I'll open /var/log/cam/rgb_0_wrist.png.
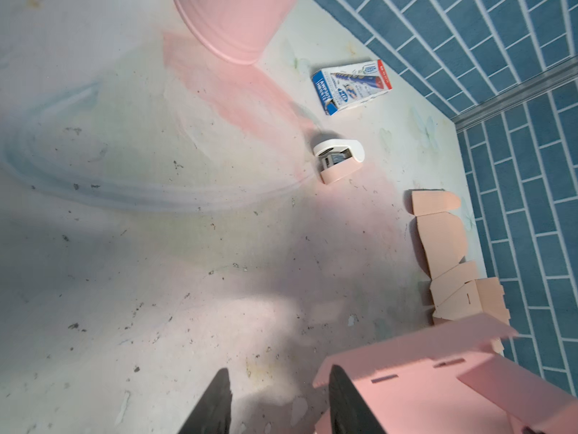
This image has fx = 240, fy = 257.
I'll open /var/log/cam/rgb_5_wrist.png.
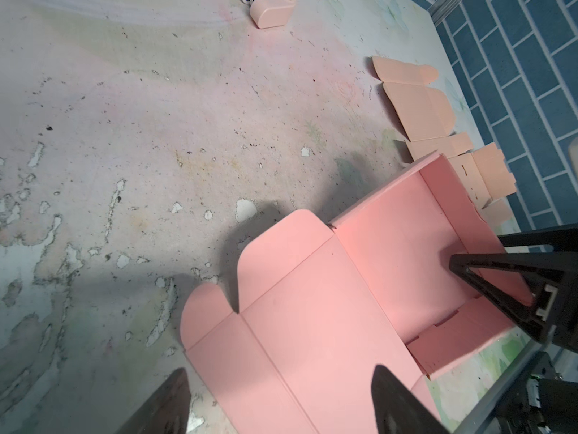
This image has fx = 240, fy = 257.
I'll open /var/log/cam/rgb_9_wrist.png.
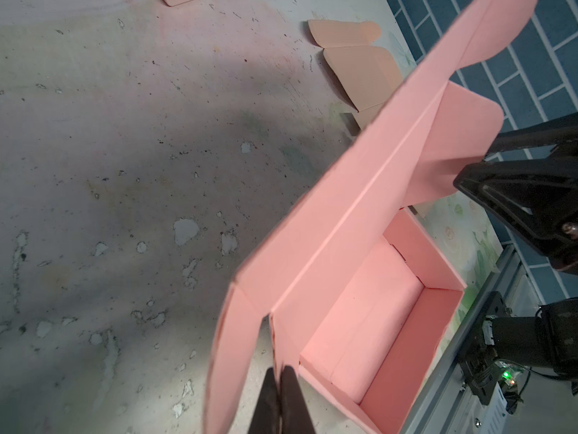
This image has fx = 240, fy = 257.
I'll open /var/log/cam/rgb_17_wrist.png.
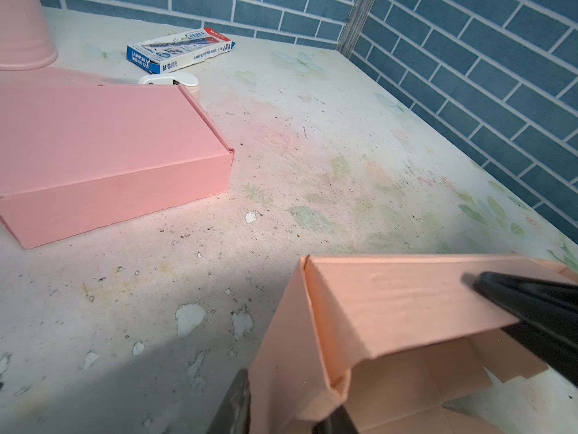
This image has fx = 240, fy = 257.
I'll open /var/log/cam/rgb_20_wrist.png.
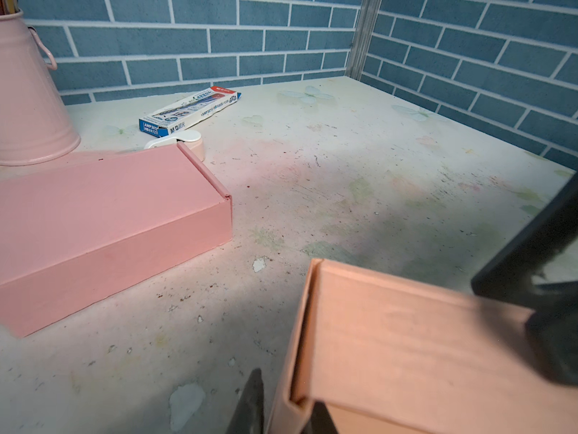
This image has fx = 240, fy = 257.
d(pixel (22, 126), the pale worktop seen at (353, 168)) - 0.376 meters
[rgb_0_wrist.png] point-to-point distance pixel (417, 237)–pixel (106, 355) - 0.430 meters
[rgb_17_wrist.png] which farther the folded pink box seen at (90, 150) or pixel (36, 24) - Pixel (36, 24)
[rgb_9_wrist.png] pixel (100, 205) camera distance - 0.160 meters
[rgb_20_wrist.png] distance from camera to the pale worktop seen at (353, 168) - 0.344 meters
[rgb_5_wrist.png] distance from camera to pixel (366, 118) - 0.356 meters
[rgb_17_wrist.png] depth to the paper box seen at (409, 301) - 0.083 meters
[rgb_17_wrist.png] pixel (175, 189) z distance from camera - 0.195 meters
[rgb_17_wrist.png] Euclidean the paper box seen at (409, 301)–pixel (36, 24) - 0.398 meters
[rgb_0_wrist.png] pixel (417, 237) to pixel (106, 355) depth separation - 0.284 meters
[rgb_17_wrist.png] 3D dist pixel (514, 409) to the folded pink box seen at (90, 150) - 0.378 meters
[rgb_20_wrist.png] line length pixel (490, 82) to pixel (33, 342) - 0.772 meters
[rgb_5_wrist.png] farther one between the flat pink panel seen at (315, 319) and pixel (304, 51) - Pixel (304, 51)
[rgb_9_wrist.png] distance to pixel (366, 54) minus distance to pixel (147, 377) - 0.315 meters
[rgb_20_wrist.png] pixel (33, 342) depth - 0.137 meters
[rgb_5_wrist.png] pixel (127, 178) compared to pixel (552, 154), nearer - Pixel (127, 178)
